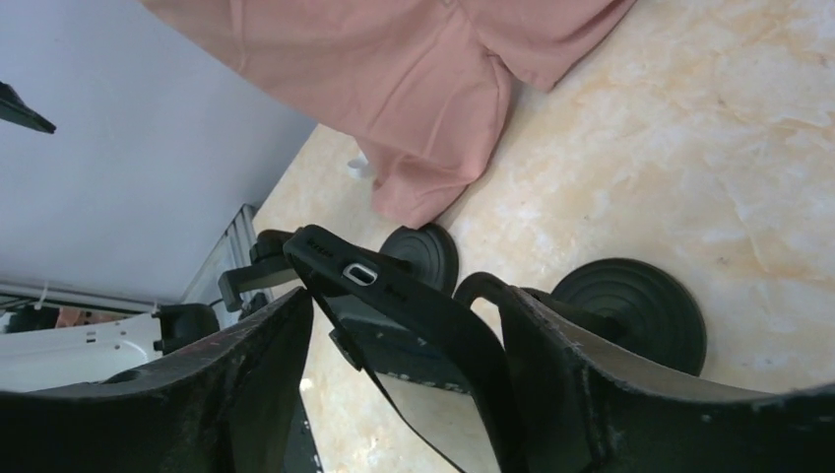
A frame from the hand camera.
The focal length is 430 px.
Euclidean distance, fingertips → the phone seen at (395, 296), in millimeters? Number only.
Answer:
41
